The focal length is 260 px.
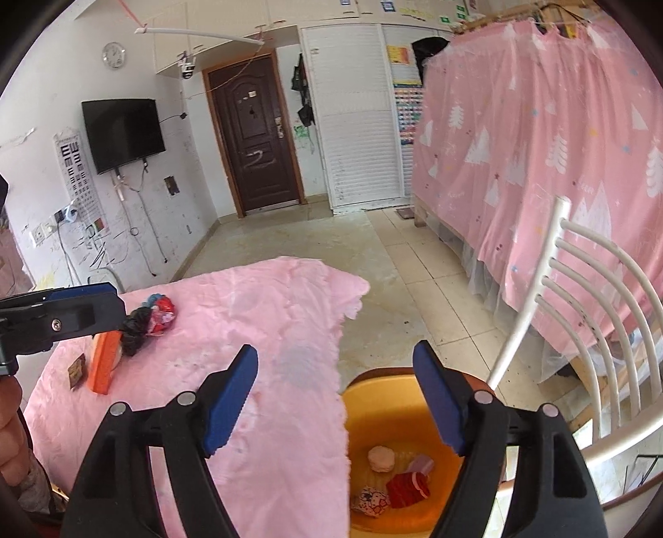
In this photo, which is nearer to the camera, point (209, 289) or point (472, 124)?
point (209, 289)

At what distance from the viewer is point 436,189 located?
1.60 meters

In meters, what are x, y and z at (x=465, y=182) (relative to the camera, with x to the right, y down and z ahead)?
(0.779, -0.515, 1.290)

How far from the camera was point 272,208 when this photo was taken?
312.0 centimetres

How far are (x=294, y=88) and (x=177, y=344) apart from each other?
2487 mm

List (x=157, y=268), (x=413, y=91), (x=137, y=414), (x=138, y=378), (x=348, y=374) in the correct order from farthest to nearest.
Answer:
(x=413, y=91) → (x=157, y=268) → (x=348, y=374) → (x=138, y=378) → (x=137, y=414)

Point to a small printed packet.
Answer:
[371,502]

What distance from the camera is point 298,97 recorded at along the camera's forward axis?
7.882 feet

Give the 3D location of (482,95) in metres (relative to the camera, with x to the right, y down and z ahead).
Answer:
(0.812, -0.955, 0.958)

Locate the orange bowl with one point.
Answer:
(357, 398)

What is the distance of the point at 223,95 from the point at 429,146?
2404 mm

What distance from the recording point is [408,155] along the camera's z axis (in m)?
2.35

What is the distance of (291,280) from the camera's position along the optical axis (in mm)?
337

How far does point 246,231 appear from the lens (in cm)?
264.6

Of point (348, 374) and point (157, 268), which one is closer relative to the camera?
point (348, 374)

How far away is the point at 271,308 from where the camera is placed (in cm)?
29.4

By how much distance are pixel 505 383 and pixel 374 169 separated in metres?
2.20

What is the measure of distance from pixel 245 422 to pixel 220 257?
2.28 m

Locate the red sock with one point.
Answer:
[409,489]

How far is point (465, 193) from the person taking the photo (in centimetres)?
131.0
